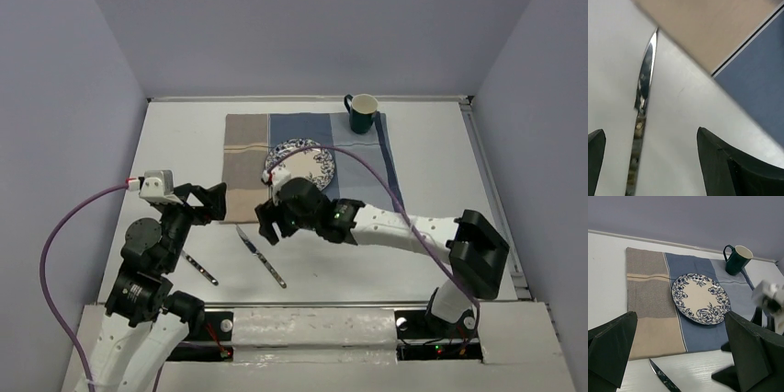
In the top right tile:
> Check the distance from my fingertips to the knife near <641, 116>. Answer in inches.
5.1
